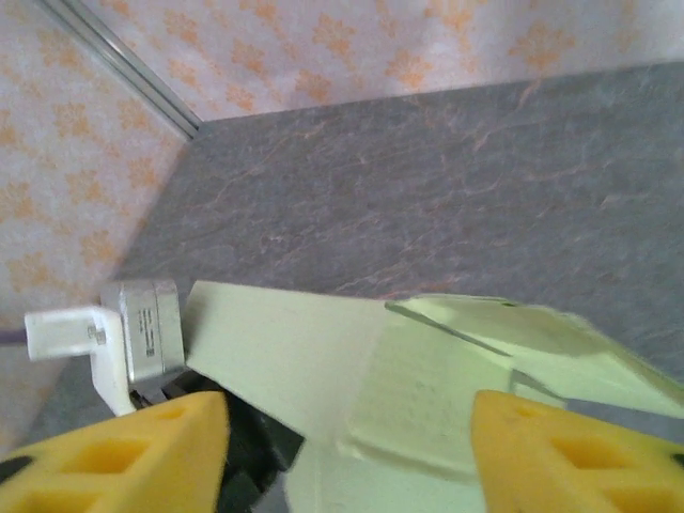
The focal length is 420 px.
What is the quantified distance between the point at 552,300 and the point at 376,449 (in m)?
0.28

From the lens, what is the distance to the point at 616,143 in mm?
364

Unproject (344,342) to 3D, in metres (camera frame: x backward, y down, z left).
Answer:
(-0.115, 0.025, 0.000)

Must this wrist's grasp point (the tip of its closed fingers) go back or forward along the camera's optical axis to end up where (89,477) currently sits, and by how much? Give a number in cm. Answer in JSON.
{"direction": "back", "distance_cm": 3.4}

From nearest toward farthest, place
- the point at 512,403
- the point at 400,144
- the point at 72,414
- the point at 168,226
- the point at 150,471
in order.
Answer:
the point at 150,471 < the point at 512,403 < the point at 400,144 < the point at 72,414 < the point at 168,226

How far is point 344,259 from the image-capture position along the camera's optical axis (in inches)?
17.46

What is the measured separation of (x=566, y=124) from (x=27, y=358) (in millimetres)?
731

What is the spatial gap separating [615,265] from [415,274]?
0.16 m

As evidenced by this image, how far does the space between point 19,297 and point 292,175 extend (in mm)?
408

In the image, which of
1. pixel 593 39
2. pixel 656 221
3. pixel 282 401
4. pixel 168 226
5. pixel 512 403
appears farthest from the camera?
pixel 168 226

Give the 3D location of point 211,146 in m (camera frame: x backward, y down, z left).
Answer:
(-0.686, -0.175, 0.223)

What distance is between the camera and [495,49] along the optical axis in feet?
1.40

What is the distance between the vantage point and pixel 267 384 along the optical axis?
0.13 m

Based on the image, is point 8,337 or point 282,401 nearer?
point 282,401

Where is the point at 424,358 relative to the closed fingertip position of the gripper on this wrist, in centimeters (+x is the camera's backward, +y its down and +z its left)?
(-1.6, -0.8, -2.0)

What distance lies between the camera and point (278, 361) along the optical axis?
0.437 ft

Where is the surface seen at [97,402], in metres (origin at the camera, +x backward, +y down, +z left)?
(-0.518, 0.187, 0.311)

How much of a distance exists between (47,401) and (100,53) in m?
0.50

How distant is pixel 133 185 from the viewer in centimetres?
68.1

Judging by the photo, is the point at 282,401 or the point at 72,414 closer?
the point at 282,401

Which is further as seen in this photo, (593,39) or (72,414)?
(72,414)

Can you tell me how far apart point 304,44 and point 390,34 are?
0.11 m

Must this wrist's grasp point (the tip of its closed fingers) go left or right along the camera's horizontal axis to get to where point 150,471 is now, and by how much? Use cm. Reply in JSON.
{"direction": "left", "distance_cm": 2.9}

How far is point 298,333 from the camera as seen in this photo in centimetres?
13.3

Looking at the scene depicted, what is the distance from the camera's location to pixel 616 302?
305 mm

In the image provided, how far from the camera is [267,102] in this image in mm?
631

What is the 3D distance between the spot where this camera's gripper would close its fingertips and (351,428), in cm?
0.8
